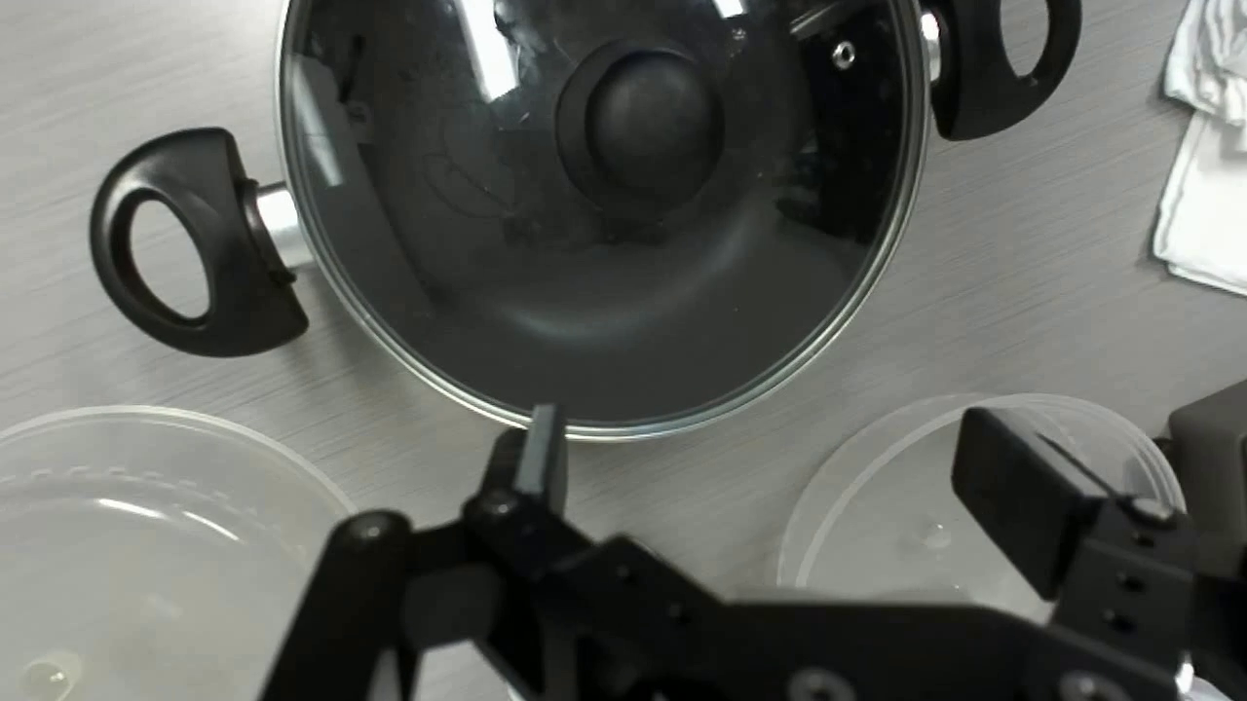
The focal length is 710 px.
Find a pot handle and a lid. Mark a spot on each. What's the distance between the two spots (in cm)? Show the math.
Pot handle: pixel (183, 173), depth: about 24.9 cm
Lid: pixel (604, 176), depth: about 23.0 cm
Difference in the image plane: about 14.7 cm
Depth difference = 24.9 - 23.0 = 1.9 cm
Total distance = sqrt(difference in the image plane^2 + depth difference^2) = sqrt(14.7^2 + 1.9^2) = 14.8 cm
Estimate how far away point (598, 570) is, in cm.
9.3
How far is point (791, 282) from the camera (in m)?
0.323
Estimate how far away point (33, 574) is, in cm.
32.6
